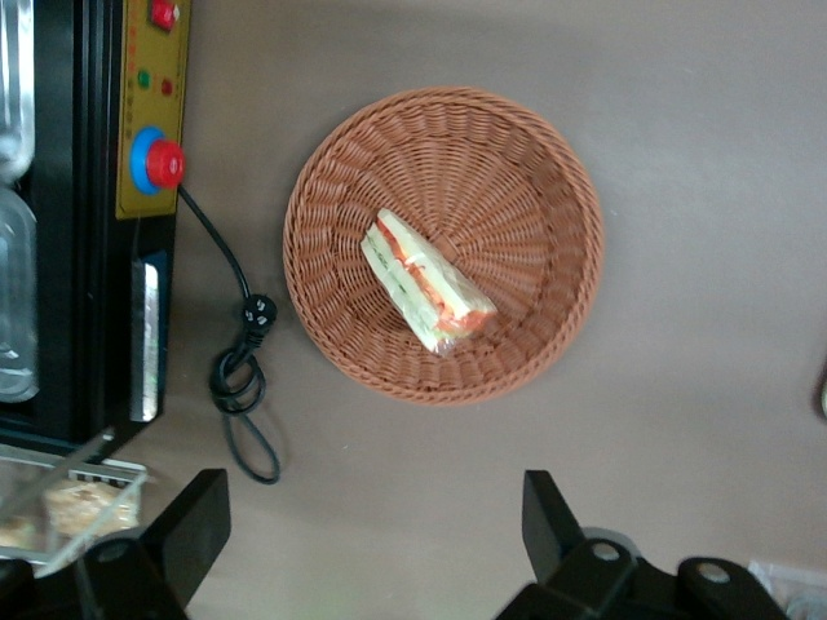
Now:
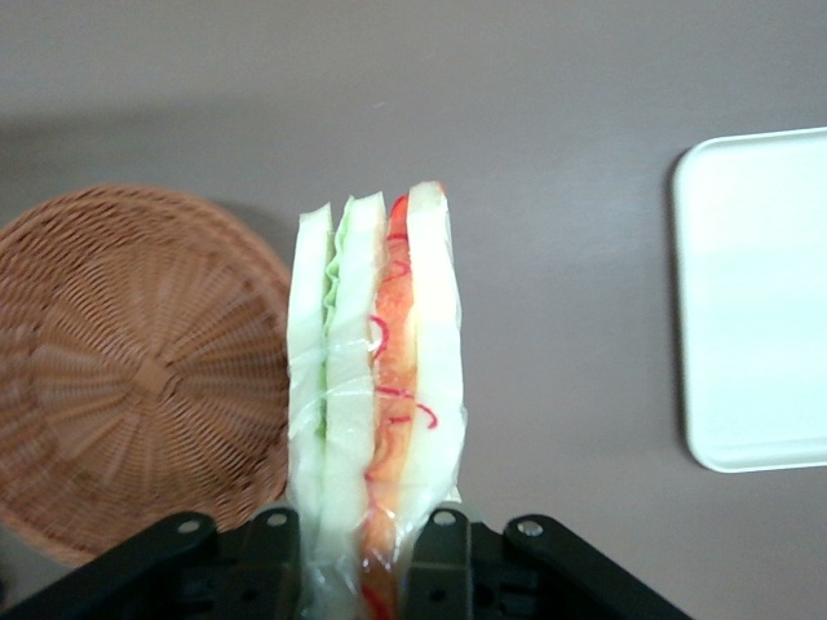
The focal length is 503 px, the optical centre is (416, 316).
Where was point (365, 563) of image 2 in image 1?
moved
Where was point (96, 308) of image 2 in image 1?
[409, 183]
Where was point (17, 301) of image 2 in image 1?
[352, 163]
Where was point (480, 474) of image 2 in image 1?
[658, 387]
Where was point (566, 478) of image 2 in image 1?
[721, 405]
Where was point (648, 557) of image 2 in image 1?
[757, 474]
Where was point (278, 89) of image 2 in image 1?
[611, 32]
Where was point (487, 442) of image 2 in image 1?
[673, 364]
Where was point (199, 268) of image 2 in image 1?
[506, 172]
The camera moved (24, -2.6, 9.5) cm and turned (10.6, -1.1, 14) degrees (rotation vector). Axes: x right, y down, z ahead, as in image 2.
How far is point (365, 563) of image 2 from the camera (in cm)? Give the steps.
In image 1: it moved, so can't triangulate
Estimated depth ≈ 10.5 cm
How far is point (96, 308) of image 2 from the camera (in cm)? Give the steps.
In image 1: (409, 183)
Lens distortion: small
Corrected for the turn = (409, 183) rotated by (-10.6, 1.1, -14) degrees = (399, 282)
Disparity in x = 399 - 96 = 303 px
Pixels from centre = 399 - 416 = -17 px
Depth = (focal length * move right - pixels from centre * move ahead) / disparity = (503 * 24 - (-17) * 9.5) / 303 = (12072 - (-161.5)) / 303 = 12233.5 / 303 = 40.4 cm
